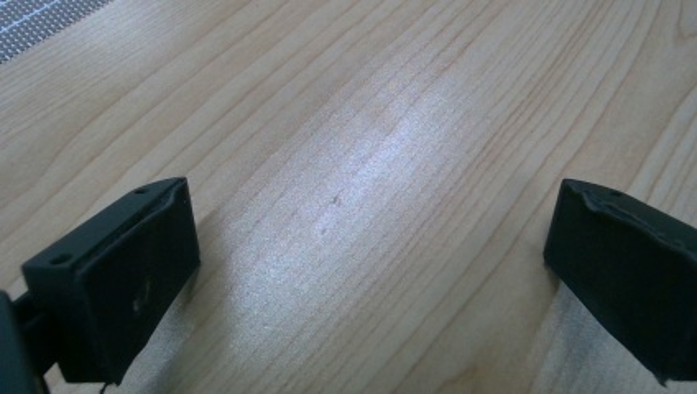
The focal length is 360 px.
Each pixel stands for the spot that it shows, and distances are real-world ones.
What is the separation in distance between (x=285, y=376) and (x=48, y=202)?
8.4 cm

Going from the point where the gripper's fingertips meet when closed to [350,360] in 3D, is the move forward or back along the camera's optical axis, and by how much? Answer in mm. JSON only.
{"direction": "back", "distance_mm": 24}

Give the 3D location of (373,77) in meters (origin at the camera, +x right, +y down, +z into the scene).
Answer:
(0.009, -0.041, 0.121)

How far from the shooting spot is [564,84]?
0.399 feet

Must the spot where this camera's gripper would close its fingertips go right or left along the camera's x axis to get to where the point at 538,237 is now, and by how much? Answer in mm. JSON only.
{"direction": "right", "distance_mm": 44}

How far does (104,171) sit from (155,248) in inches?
2.13

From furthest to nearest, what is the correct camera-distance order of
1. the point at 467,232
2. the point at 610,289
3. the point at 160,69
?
the point at 160,69 → the point at 467,232 → the point at 610,289

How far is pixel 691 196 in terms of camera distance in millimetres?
106

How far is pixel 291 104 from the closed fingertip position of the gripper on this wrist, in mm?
43

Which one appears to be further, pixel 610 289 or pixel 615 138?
pixel 615 138

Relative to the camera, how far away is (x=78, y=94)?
0.383 feet

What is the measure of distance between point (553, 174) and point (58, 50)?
17.0 cm

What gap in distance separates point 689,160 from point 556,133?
0.134ft

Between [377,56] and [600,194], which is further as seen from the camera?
[377,56]

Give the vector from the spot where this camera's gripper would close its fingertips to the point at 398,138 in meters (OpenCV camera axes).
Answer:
(0.006, -0.020, 0.001)

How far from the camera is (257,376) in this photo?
8.6 centimetres

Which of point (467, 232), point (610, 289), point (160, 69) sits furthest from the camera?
point (160, 69)

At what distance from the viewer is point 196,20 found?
5.12 inches

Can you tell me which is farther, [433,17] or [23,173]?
[433,17]

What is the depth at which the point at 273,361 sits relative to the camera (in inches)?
3.44

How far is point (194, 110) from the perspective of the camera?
11.5 centimetres

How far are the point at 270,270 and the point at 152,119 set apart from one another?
0.064 meters

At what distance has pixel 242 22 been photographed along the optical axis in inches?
5.12

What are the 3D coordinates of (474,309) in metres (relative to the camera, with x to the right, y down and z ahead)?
(0.033, 0.029, 0.093)

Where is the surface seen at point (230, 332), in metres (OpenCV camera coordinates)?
(-0.030, 0.034, 0.090)

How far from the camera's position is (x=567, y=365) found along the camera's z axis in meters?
0.088
